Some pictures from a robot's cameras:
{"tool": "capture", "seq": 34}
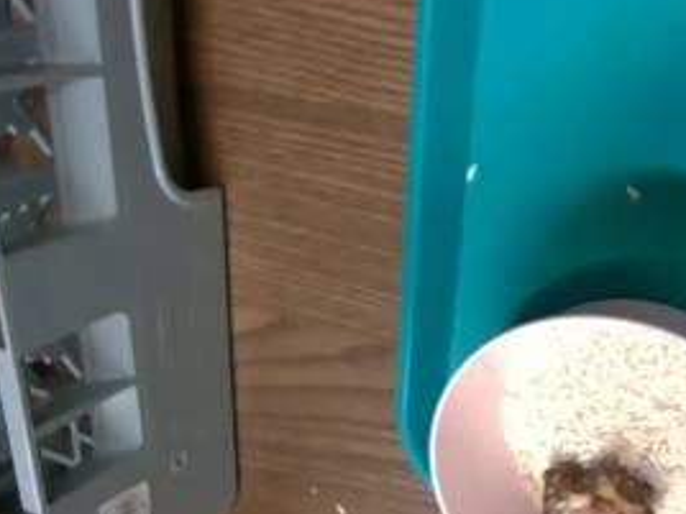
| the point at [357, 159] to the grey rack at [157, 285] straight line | 9.2 cm |
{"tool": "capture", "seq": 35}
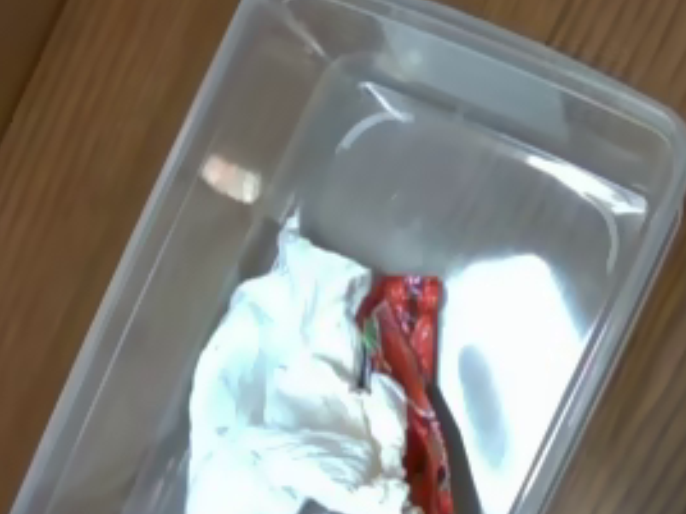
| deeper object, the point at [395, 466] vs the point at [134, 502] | the point at [134, 502] |
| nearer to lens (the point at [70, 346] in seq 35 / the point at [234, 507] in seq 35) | the point at [234, 507] in seq 35 |
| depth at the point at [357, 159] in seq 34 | 31.5 cm |
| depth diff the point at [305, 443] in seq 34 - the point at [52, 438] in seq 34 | 5.0 cm |
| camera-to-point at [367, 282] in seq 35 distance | 38.8 cm |
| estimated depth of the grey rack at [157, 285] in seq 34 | 33.4 cm |
